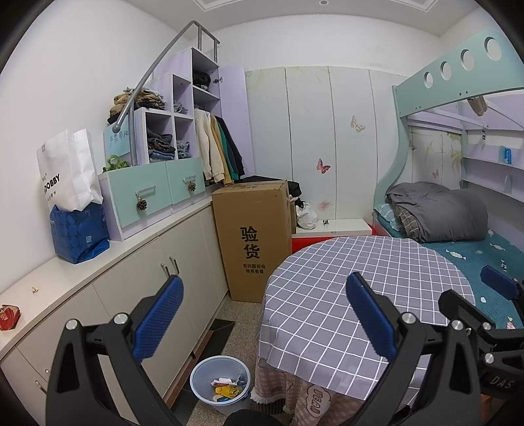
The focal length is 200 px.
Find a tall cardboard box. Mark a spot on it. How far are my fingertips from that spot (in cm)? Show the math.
Where the fingertips would meet: at (263, 271), depth ~ 13.1 cm
Tall cardboard box: at (252, 213), depth ~ 119.6 cm
Ahead = object depth - fingertip depth = 119.6 - 13.1 = 106.5 cm
Right of the fingertips ~ -6.8 cm
Down from the fingertips ~ -6.5 cm
Total distance = sqrt(ahead**2 + right**2 + down**2) = sqrt(106.5**2 + (-6.8)**2 + (-6.5)**2) = 106.9 cm
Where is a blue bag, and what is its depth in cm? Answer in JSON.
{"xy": [91, 235], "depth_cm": 56.6}
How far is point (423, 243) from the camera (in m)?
1.036
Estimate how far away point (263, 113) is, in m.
1.644
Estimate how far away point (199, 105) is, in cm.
158.4
